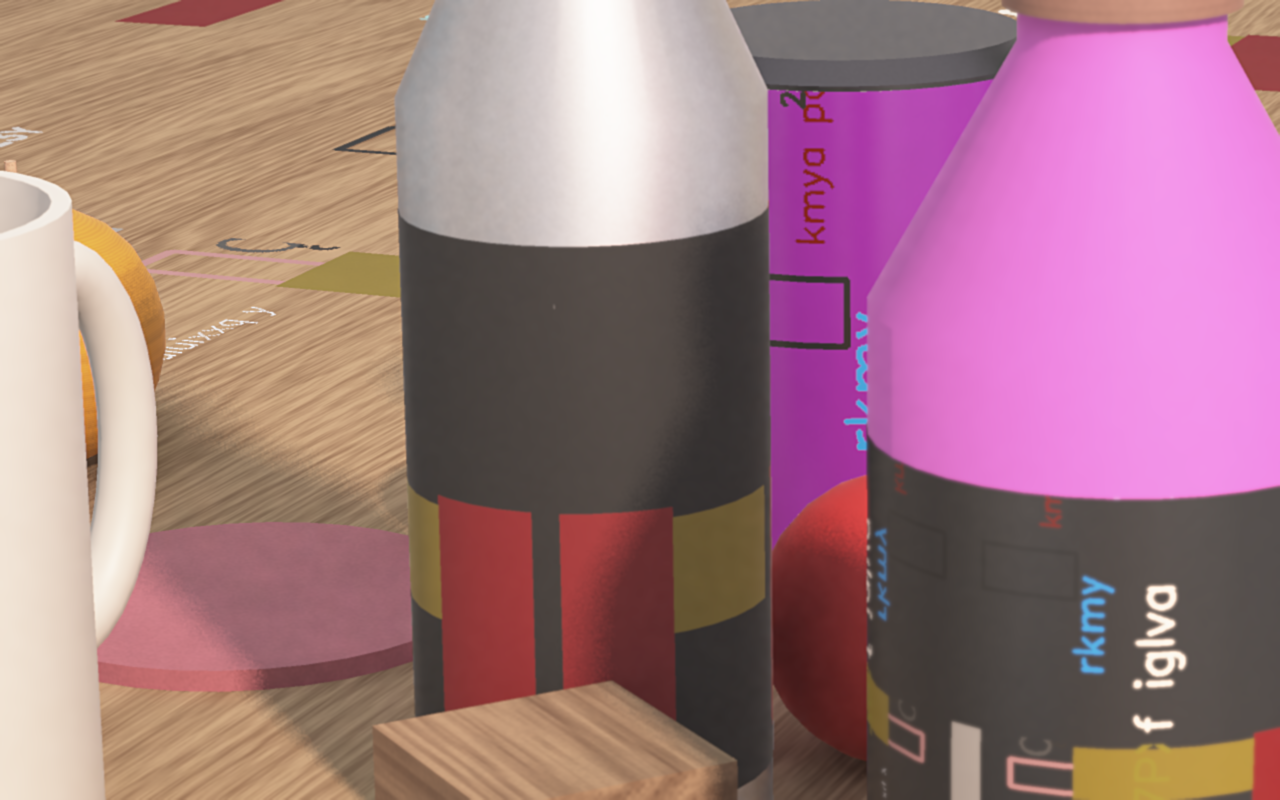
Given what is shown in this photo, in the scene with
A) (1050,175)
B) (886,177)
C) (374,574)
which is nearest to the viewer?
(1050,175)

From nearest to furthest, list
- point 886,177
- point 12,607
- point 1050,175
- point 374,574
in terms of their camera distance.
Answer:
point 1050,175 → point 12,607 → point 886,177 → point 374,574

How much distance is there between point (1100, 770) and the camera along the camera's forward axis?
478 millimetres

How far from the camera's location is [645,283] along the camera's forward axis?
582 mm

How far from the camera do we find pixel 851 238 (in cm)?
70.3

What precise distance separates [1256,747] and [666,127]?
5.78 inches

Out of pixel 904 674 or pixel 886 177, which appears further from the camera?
pixel 886 177

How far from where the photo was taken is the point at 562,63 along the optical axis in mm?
576

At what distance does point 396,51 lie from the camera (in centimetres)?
133.9

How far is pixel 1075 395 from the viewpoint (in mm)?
466

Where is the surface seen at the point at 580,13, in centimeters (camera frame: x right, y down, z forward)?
(-0.9, -5.7, 57.7)

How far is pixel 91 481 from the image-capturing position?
83.9cm

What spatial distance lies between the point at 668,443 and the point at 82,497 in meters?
0.093

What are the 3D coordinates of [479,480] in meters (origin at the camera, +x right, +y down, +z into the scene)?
(-0.024, 0.012, 0.594)

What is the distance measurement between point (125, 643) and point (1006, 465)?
0.288 m

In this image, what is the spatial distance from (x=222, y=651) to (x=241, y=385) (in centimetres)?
20.5

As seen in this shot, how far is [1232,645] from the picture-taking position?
475 millimetres

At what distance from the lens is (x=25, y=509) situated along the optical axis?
23.14 inches

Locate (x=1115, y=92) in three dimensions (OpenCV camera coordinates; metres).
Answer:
(0.058, -0.037, 0.472)

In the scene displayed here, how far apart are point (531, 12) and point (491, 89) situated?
0.042 feet

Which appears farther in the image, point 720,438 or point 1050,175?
point 720,438

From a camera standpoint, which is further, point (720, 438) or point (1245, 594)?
point (720, 438)

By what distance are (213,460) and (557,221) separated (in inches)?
11.38
